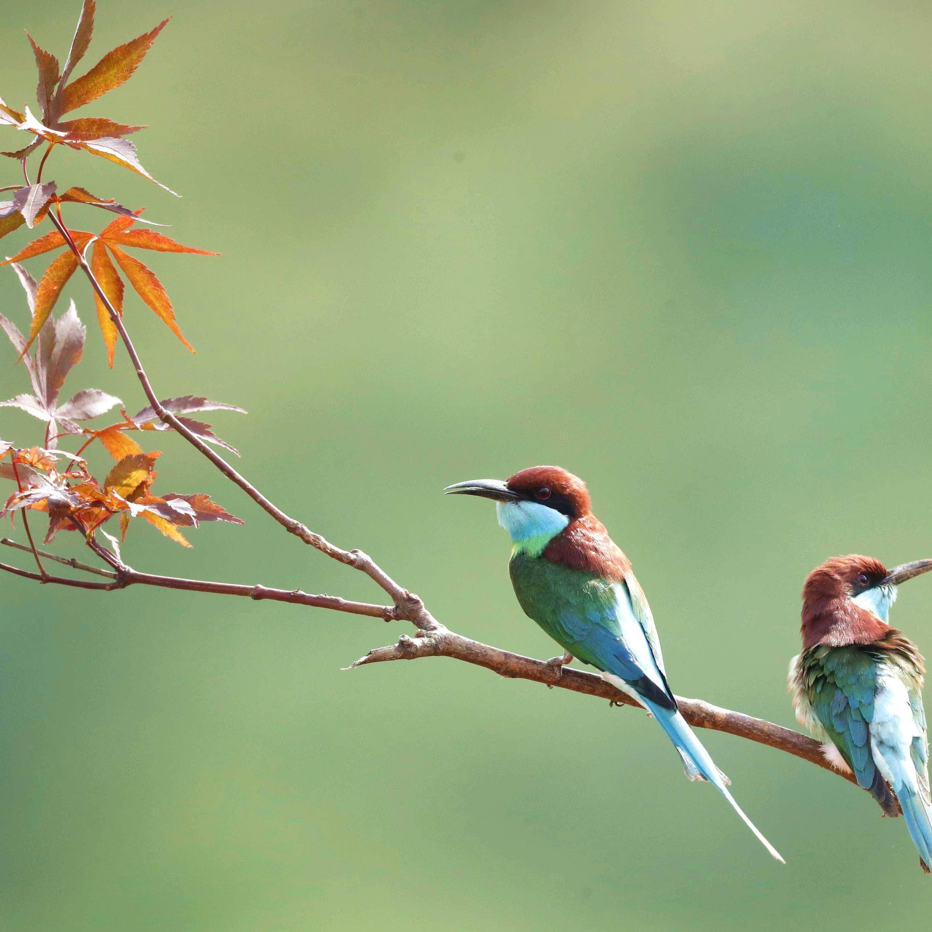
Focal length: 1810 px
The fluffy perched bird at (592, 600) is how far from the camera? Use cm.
Somewhere near 94.2 centimeters.
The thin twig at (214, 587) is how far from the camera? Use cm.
Somewhere near 73.6 centimeters.
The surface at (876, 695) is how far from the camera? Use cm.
Somewhere near 90.3 centimeters.
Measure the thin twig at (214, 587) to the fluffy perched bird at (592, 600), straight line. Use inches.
10.0 inches or so.
